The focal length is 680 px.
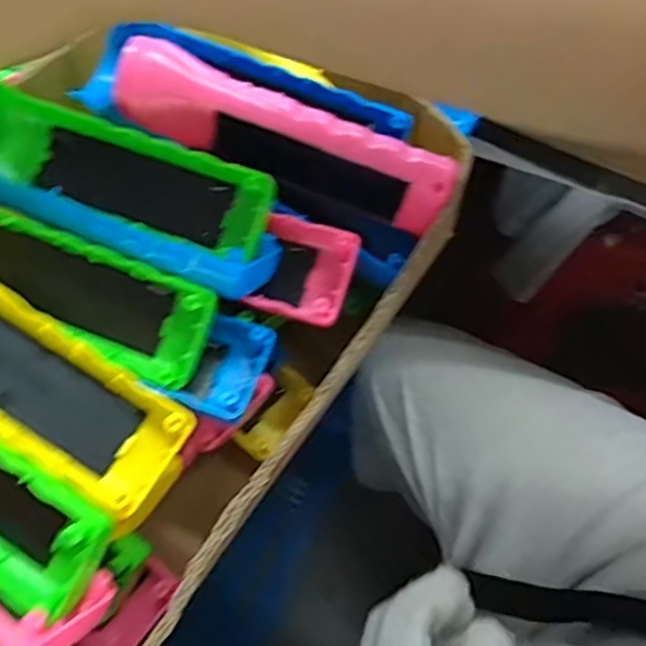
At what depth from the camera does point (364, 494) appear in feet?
3.659

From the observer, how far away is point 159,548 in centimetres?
30.9

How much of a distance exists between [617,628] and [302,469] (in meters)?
0.729

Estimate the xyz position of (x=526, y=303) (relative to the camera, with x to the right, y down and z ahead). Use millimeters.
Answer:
(257, -25, 859)

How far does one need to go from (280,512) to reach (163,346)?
0.848 metres

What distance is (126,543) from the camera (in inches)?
10.98

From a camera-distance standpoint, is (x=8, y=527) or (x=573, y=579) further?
(x=573, y=579)

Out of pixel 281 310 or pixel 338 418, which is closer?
pixel 281 310

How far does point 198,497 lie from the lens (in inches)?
12.72

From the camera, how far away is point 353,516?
1.101 meters

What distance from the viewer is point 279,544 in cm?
106.1

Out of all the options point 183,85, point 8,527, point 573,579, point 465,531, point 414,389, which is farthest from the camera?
point 414,389

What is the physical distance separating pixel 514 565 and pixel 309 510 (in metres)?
0.615

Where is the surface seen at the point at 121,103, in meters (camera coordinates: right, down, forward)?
(-0.089, -0.097, 0.297)

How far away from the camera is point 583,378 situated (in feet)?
2.843

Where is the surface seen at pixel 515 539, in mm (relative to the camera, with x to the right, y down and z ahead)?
(144, 161, 516)

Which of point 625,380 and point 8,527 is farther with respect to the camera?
point 625,380

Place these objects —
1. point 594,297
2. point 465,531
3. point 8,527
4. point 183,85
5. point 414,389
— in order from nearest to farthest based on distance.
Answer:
point 8,527, point 183,85, point 465,531, point 414,389, point 594,297

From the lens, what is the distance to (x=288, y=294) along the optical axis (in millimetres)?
295

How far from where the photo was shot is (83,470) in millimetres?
249

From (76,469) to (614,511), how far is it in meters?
0.401

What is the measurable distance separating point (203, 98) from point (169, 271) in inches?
3.38

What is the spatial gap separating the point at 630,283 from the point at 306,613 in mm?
659
